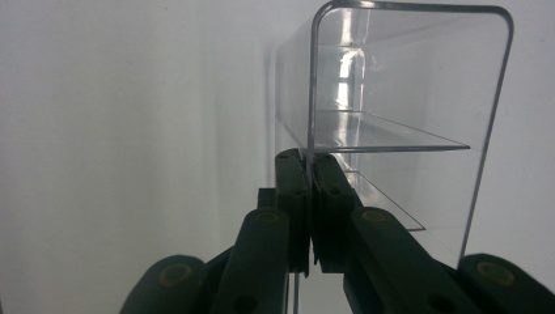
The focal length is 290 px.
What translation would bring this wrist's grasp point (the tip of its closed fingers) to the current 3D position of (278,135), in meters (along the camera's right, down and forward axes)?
(-0.008, -0.021, 0.085)

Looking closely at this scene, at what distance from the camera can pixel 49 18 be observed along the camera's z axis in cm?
16.9

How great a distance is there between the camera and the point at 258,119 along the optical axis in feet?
0.635

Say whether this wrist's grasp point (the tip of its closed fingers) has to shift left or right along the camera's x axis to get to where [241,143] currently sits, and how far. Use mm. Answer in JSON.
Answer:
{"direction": "left", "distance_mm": 33}

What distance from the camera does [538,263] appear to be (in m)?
0.242

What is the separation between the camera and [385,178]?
220 mm

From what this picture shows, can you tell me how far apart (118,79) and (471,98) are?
24.2cm

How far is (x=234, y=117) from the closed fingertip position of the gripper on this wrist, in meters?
0.094

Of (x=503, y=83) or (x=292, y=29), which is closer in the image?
(x=292, y=29)

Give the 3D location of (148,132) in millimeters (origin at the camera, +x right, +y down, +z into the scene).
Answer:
(-86, -16, 190)

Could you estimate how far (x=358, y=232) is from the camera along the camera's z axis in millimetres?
67

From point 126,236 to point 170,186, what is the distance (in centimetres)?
5.1

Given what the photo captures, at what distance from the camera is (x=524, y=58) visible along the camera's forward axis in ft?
0.651

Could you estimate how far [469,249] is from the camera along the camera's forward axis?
0.234 meters

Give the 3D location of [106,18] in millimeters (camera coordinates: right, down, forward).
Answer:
(-104, -84, 172)

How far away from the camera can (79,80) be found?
17.8 centimetres

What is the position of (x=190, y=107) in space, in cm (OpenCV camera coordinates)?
(-5.7, -3.2, 18.8)

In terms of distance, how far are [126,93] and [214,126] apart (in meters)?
0.059

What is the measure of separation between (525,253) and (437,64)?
18.1 centimetres

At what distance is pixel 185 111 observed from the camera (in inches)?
7.42

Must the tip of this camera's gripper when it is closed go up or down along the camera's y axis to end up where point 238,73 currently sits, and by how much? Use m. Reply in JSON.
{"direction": "up", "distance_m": 0.060}

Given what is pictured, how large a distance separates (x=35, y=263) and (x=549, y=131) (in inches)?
15.49

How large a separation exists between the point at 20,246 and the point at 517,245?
386mm
